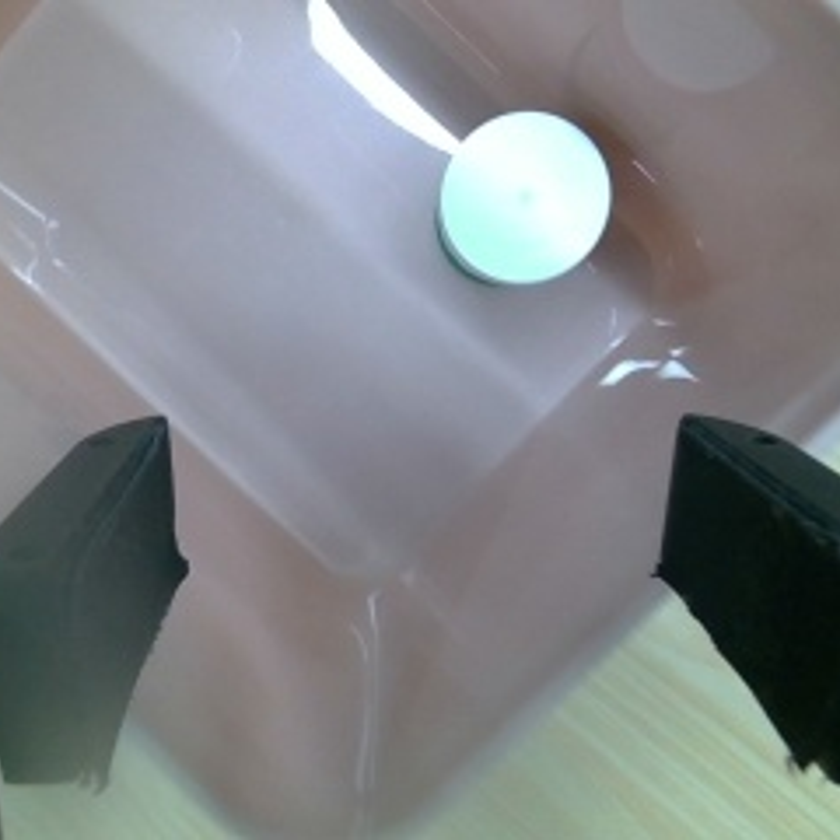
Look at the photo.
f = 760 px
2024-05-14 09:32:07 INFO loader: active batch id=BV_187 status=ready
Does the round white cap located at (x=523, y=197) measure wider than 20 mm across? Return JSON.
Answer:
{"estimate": true}
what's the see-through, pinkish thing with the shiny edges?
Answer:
it looks like a clear plastic tray or container.
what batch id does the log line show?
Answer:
the batch id is BV_187.
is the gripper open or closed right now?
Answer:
the gripper is open.
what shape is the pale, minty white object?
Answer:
round, like a disc
